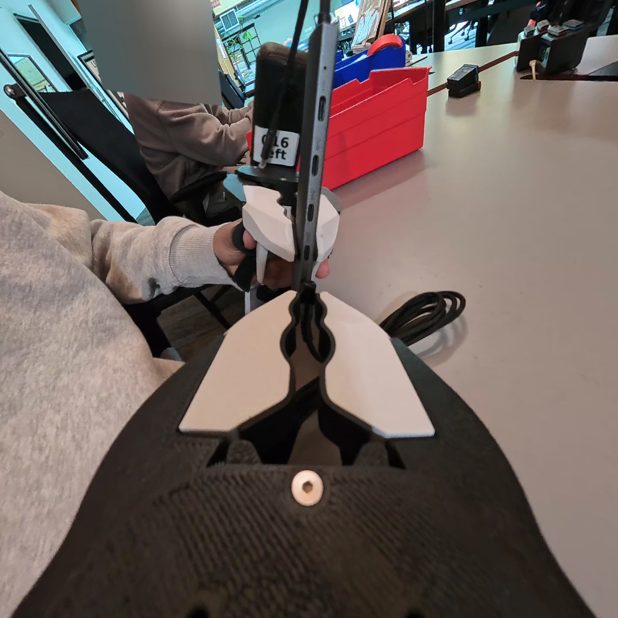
The range from the camera to the blue bin near 367,63 is sixty-seven centimetres.
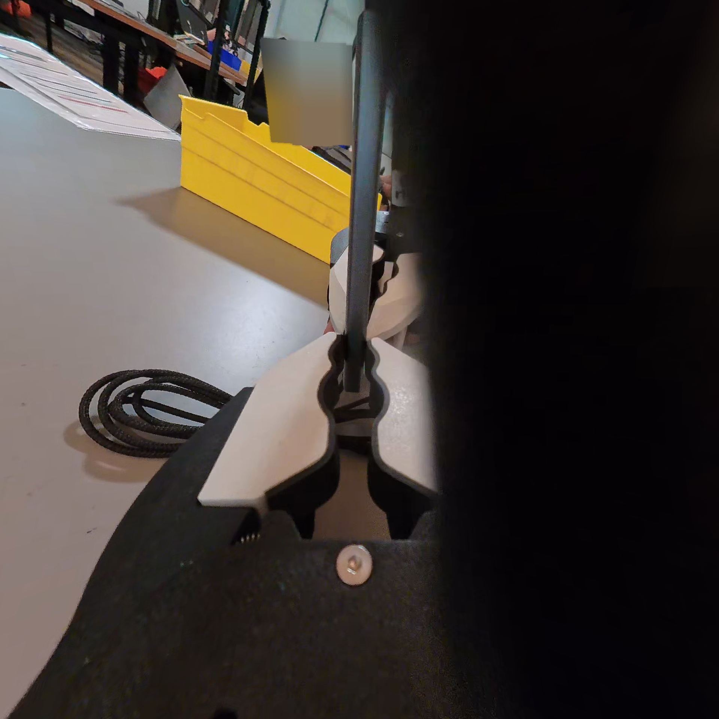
The range from the camera to the yellow bin near 249,175 is forty centimetres.
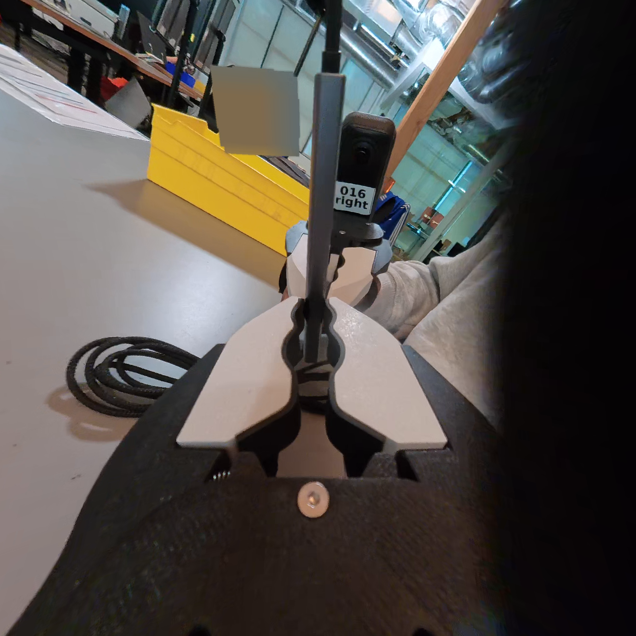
The range from the camera to the grey table near 86,258 is twenty-three centimetres.
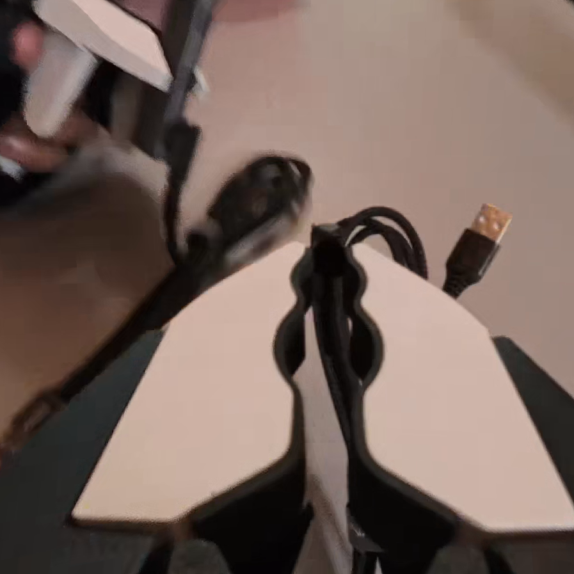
The range from the camera to the surface at 215,315 is ten centimetres.
